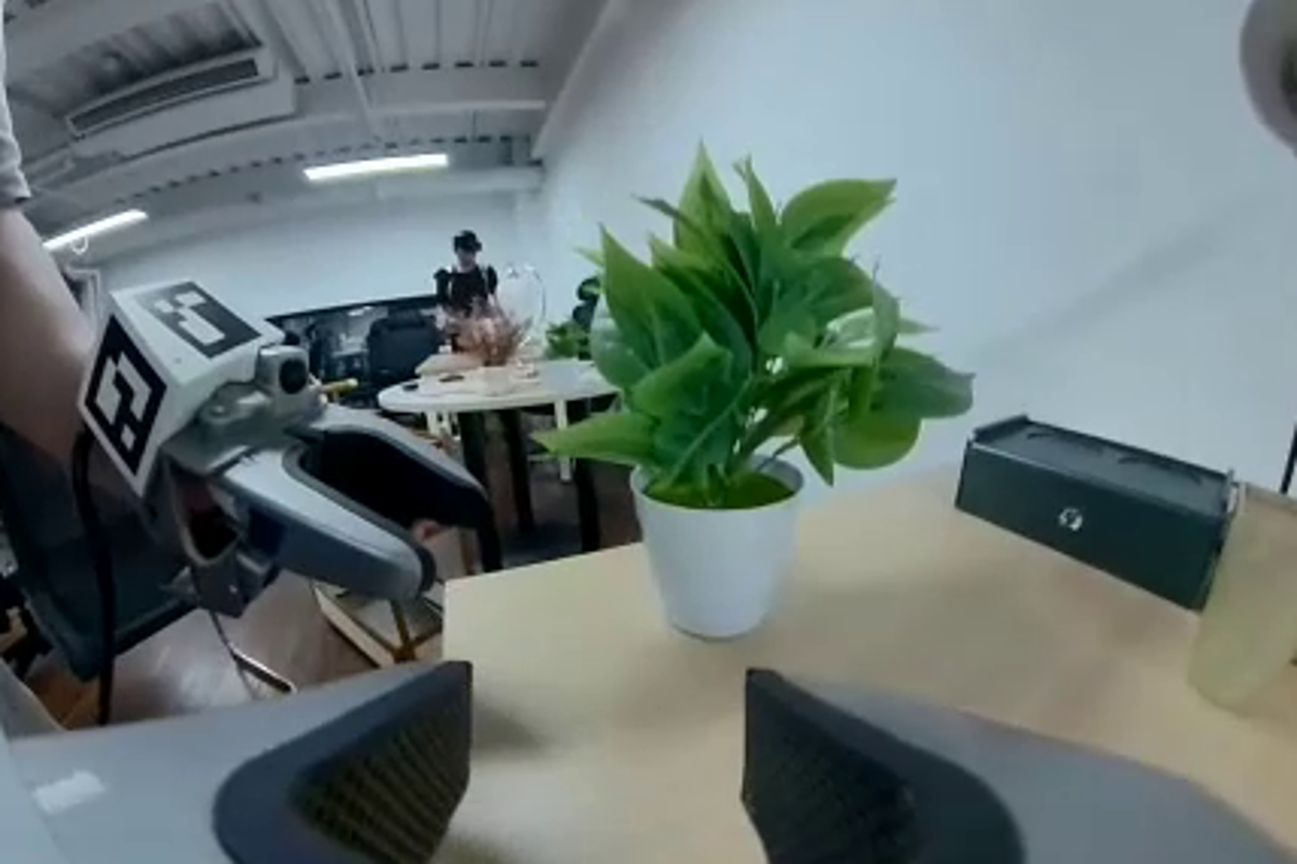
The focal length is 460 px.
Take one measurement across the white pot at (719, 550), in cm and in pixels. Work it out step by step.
Actual size ~ 8.1 cm
Opposite edges: (649, 560), (793, 543)
Size in pixels = sqrt((793 - 649)**2 + (560 - 543)**2) = 145 px
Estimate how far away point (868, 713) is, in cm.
6.4
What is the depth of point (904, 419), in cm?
20.2
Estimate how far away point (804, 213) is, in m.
0.217
